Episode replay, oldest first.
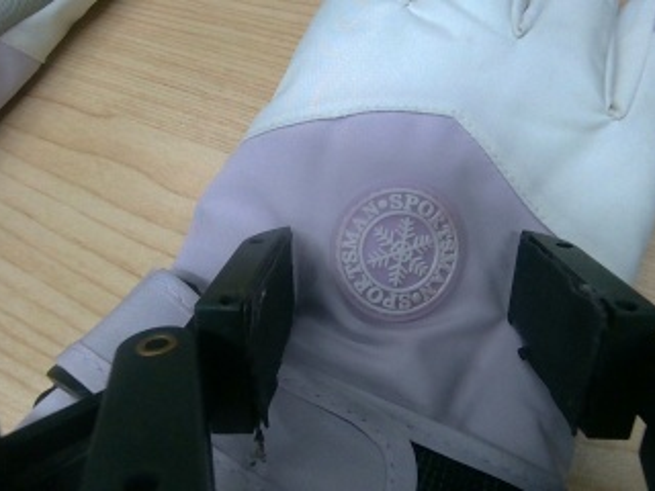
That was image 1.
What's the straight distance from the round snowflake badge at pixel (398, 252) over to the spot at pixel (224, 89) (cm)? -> 10.7
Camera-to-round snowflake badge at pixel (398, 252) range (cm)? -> 9.1
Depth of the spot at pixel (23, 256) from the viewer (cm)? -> 14.2
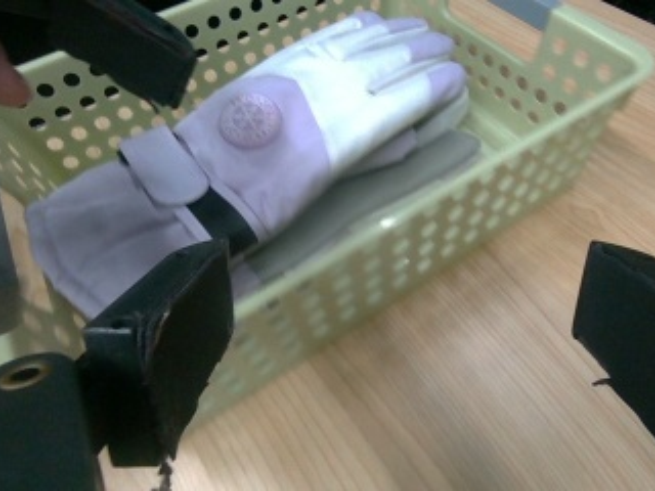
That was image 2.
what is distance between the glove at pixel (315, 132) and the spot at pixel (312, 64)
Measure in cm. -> 4.5
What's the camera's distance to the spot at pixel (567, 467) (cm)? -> 17.9
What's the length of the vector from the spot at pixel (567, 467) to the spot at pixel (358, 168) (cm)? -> 17.0
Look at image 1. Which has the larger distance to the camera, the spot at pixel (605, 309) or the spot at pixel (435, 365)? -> spot at pixel (435, 365)
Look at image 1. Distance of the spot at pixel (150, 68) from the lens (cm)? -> 17.3
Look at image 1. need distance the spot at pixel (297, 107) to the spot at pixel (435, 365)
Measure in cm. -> 6.7
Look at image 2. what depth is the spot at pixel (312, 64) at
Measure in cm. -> 23.6
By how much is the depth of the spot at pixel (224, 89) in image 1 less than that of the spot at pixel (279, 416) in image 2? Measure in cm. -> 4.4
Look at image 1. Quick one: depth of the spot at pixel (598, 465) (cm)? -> 9.4
